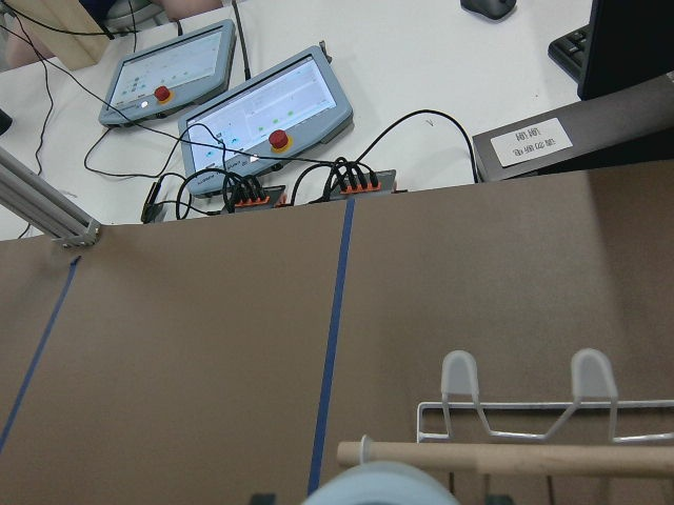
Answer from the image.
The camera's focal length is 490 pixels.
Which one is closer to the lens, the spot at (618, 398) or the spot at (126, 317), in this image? spot at (618, 398)
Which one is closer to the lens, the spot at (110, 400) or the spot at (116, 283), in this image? spot at (110, 400)
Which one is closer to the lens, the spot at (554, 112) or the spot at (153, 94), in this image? spot at (554, 112)
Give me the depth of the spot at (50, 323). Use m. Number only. 0.64
